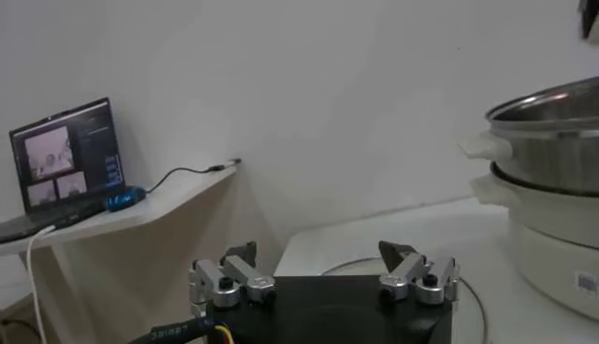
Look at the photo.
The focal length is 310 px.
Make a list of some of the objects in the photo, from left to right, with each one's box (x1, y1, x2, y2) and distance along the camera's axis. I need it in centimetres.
1. black laptop: [0, 98, 125, 242], 83.0 cm
2. white electric cooker: [276, 199, 599, 344], 52.9 cm
3. white electric cooker: [459, 77, 599, 320], 29.6 cm
4. metal steamer pot: [460, 78, 599, 196], 28.9 cm

